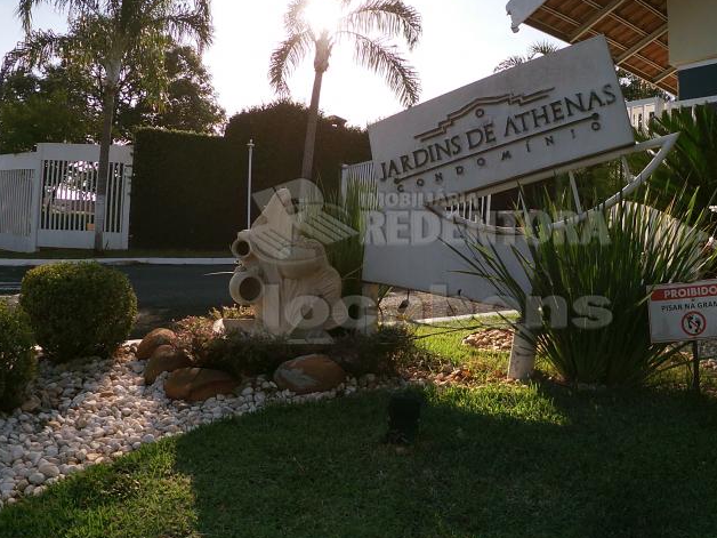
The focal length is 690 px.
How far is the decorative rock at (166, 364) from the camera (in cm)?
469.9
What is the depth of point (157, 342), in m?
5.125
